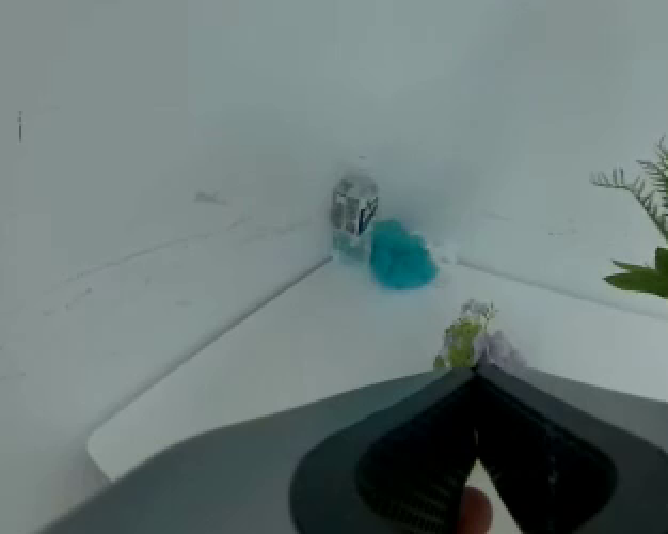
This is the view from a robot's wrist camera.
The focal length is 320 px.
the small jar at x=353, y=203 camera range: 0.543 meters
the surface at x=385, y=182 distance from lens: 0.659 meters
the surface at x=494, y=236/the surface at x=393, y=327 closer to camera: the surface at x=393, y=327
distance from camera to the surface at x=269, y=112: 0.389 meters
